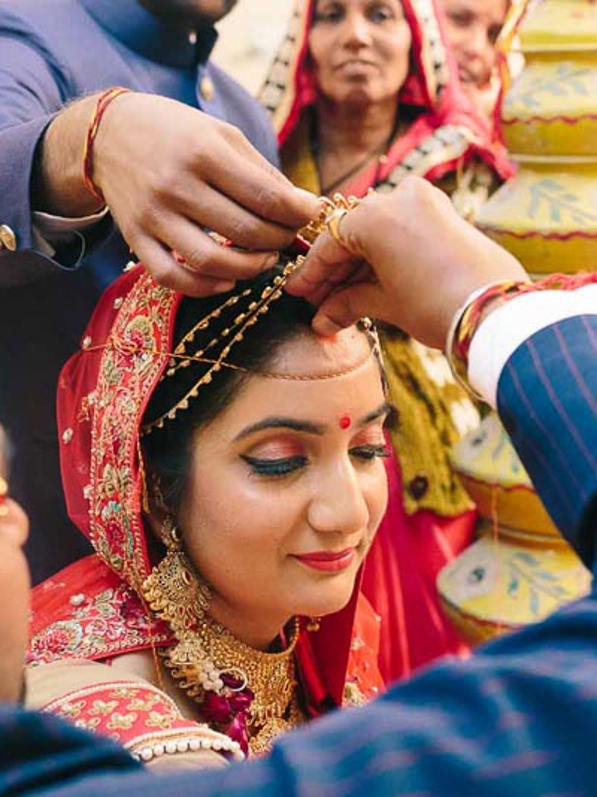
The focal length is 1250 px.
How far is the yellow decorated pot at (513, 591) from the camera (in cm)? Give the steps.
Endpoints: (448, 617), (568, 548)
Physical size ≈ 20.4 cm
Size in the image = √((568 − 448)² + (617 − 548)²) = 138 px
Depth = focal length × physical size / size in the image = 1250 × 20.4 / 138 = 184.8 cm
